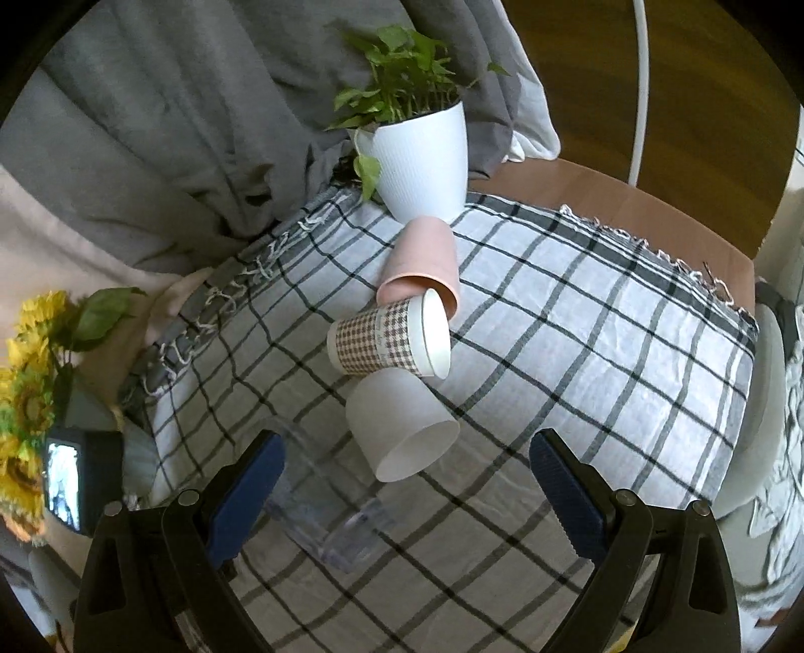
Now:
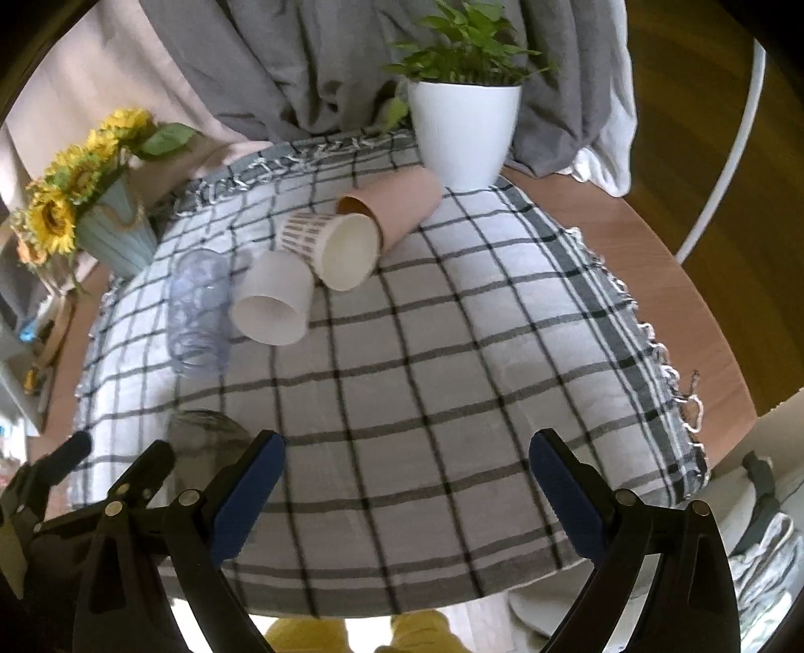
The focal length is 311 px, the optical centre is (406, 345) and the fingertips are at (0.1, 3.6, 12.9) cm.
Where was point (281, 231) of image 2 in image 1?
[332, 352]
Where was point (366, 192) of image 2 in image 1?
[405, 264]
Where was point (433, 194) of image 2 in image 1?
[449, 236]
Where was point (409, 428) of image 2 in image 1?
[600, 444]
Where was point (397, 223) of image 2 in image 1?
[453, 279]
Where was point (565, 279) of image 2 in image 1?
[592, 253]
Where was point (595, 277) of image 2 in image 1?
[607, 238]
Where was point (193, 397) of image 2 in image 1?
[367, 577]
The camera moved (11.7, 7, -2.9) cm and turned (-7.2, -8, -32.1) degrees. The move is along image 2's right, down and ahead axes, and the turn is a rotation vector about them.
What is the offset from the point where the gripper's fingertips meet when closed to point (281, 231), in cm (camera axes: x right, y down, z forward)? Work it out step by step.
In image 1: (332, 352)
Lens distortion: too large to triangulate
Depth by eye ≈ 28.4 cm
Right of the camera ≈ -12.8 cm
Down from the camera ≈ -11.7 cm
Offset = (right, down, depth) − fingertips = (-12.8, -11.7, 28.4) − (0.1, 3.6, 12.9) = (-12.9, -15.3, 15.5) cm
If I closed now, would that point be between the fingertips? no
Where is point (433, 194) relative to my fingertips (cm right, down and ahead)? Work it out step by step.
In image 1: (449, 236)
Lens distortion: small
Without the rotation = (449, 236) rotated by (7.2, 8, 32.1) degrees = (564, 243)
Shift in x = 564 − 433 = 131 px
Pixels from centre = 564 − 406 = 158 px
Depth = (focal length × move right − pixels from centre × move ahead) ÷ shift = (311 × 11.7 − 158 × (-2.9)) ÷ 131 = (3638.7 − (-458.2)) ÷ 131 = 4096.9 ÷ 131 = 31.3 cm
Right of the camera ≈ 3.1 cm
Down from the camera ≈ -16.6 cm
Offset = (right, down, depth) − fingertips = (3.1, -16.6, 31.3) − (0.1, 3.6, 12.9) = (3.0, -20.2, 18.4) cm
If I closed now, would that point be between the fingertips? no
